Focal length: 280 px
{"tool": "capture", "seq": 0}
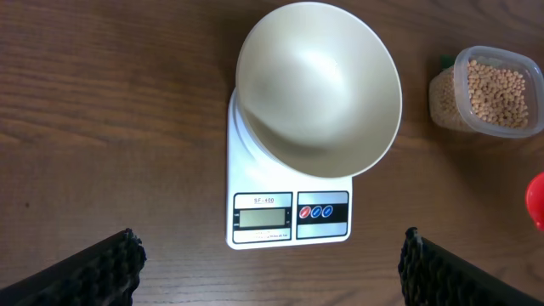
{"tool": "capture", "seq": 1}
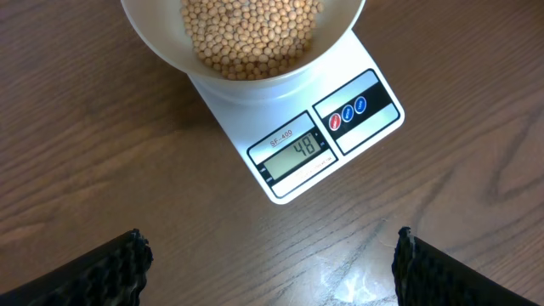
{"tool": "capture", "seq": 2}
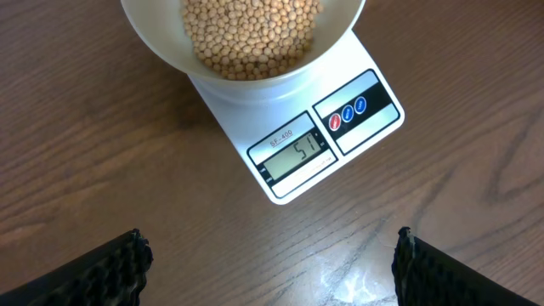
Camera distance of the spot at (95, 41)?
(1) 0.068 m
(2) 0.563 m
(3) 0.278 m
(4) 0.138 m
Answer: (3) 0.278 m
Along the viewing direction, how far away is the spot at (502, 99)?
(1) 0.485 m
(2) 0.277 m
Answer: (2) 0.277 m
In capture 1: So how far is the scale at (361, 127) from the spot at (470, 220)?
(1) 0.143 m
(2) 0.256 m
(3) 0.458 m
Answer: (1) 0.143 m
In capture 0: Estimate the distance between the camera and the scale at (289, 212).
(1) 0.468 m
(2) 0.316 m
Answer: (2) 0.316 m
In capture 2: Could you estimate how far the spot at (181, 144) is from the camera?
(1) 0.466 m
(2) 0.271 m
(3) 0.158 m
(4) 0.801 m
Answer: (2) 0.271 m
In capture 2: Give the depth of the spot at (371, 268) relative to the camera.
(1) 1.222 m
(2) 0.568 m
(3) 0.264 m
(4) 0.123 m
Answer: (3) 0.264 m
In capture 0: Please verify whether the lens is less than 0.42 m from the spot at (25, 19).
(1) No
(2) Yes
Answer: (2) Yes
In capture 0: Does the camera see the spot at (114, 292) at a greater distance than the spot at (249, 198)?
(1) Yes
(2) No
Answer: (2) No
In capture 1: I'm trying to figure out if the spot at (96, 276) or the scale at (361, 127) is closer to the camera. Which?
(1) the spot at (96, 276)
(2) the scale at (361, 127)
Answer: (1) the spot at (96, 276)
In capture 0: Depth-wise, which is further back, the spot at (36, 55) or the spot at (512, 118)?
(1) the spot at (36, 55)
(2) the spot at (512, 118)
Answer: (2) the spot at (512, 118)
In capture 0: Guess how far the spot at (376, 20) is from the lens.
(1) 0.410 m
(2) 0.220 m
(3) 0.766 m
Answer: (1) 0.410 m
